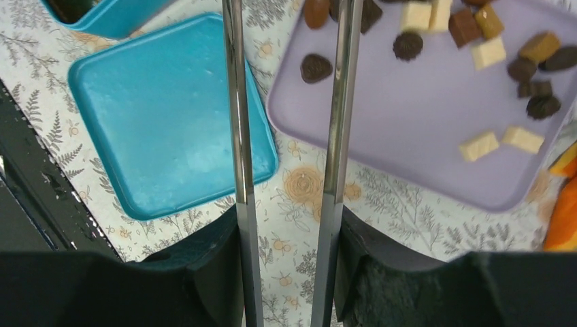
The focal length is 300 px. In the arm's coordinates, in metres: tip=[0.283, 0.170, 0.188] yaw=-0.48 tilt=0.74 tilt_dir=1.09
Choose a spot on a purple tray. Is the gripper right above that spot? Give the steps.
Purple tray: pixel (429, 102)
Where the gripper would land: (290, 160)
Gap right in the image ~ 0.151 m
Gap up in the image ~ 0.063 m
Image right, in the arm's axes = (cos(yaw), sin(yaw)) = (cos(-0.48), sin(-0.48)) = (0.887, -0.462)
Image up, in the arm's axes = (-sin(yaw), cos(yaw)) = (0.462, 0.887)
Move = gap right * image right + gap up * image up = 0.151 * (0.887, -0.462) + 0.063 * (0.462, 0.887) = (0.163, -0.014) m
Target = tip + move = (0.283, 0.170) + (0.163, -0.014) = (0.446, 0.156) m
Length of the move = sqrt(0.163**2 + (-0.014)**2) = 0.164 m
Lined up (within 0.02 m)? 0.164 >= 0.02, so no
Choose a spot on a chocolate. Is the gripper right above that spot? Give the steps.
Chocolate: pixel (315, 66)
Where the gripper would land: (290, 160)
Gap right in the image ~ 0.026 m
Gap up in the image ~ 0.098 m
Image right, in the arm's axes = (cos(yaw), sin(yaw)) = (cos(-0.48), sin(-0.48)) = (0.887, -0.462)
Image up, in the arm's axes = (-sin(yaw), cos(yaw)) = (0.462, 0.887)
Move = gap right * image right + gap up * image up = 0.026 * (0.887, -0.462) + 0.098 * (0.462, 0.887) = (0.068, 0.075) m
Target = tip + move = (0.283, 0.170) + (0.068, 0.075) = (0.351, 0.245) m
Length of the move = sqrt(0.068**2 + 0.075**2) = 0.101 m
Lined up (within 0.02 m)? 0.101 >= 0.02, so no
